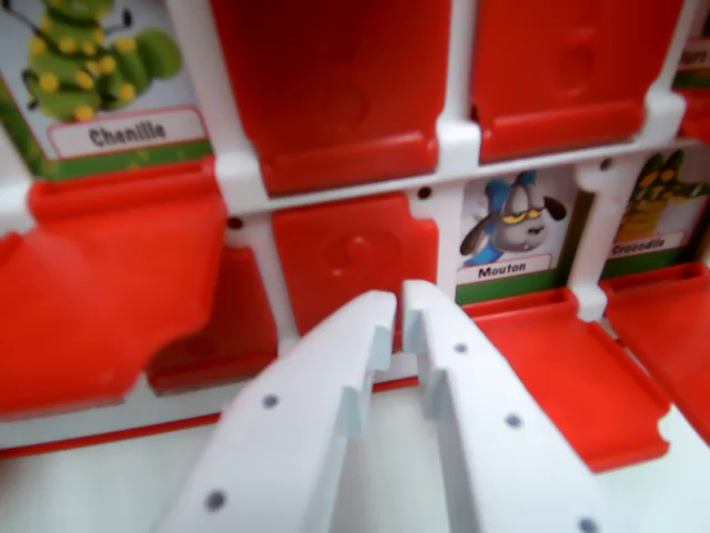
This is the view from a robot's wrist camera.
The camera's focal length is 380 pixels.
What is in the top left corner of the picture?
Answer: A card with a green cartoon caterpillar
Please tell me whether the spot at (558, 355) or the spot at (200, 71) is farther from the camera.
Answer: spot at (558, 355)
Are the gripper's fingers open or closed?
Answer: Closed, or very nearly
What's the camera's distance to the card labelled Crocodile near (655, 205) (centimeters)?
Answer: 7.9
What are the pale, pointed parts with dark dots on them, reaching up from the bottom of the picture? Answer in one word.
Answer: Gripper
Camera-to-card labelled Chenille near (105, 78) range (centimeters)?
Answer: 5.1
